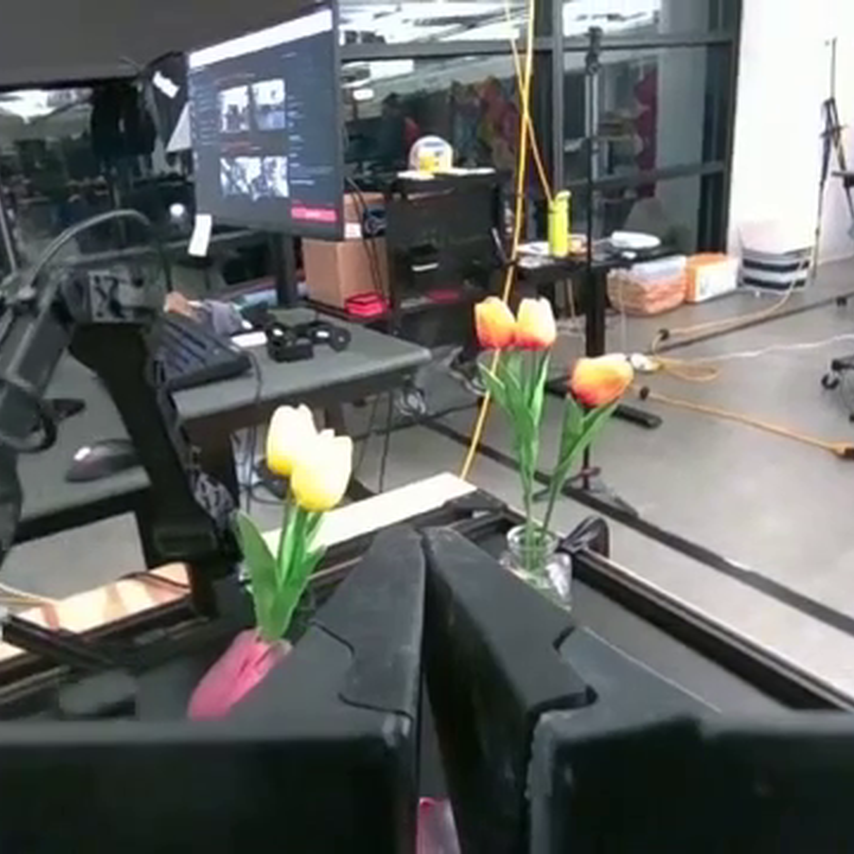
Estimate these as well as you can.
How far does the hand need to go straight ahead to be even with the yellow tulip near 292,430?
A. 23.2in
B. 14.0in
B
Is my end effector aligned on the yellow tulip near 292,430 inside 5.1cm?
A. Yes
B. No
B
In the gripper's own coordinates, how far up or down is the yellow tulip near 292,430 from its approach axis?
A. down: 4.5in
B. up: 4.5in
A
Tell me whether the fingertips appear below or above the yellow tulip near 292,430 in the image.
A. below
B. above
A
